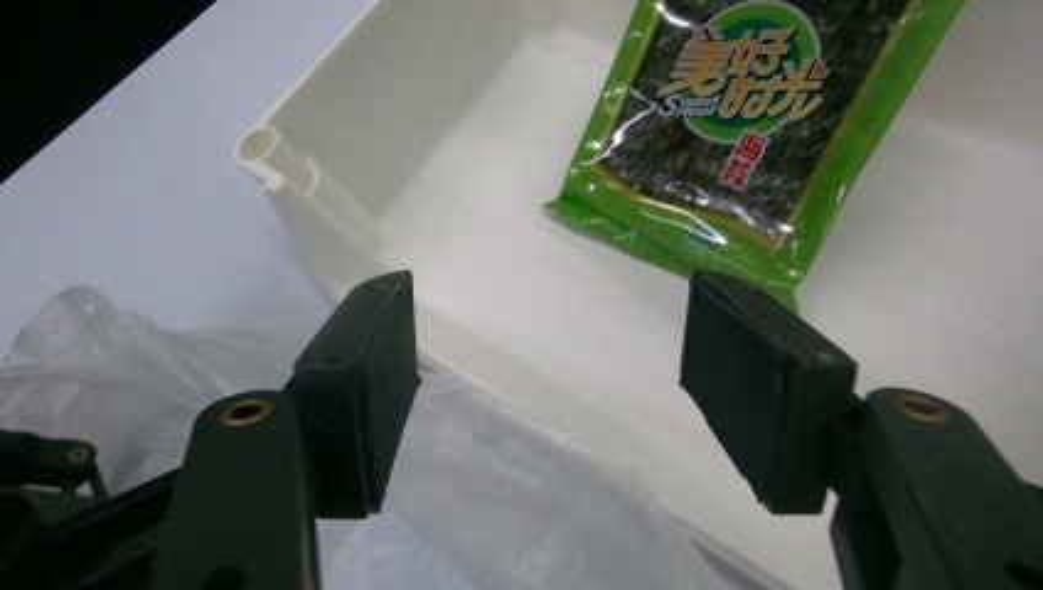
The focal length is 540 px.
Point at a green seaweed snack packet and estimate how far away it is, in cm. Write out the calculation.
Position in the image: (758, 87)
Endpoints: (621, 51), (867, 158)
Span in the image = √((867 - 621)² + (158 - 51)²) = 268 px
True span ≈ 10.5 cm
Distance = focal length × true span / span in the image = 540 × 10.5 / 268 = 21.2 cm
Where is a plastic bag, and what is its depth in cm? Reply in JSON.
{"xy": [515, 512], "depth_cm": 19.6}
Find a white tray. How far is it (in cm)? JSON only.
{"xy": [407, 153], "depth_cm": 26.7}
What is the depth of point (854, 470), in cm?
6.8
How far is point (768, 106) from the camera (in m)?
0.192
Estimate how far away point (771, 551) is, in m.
0.173
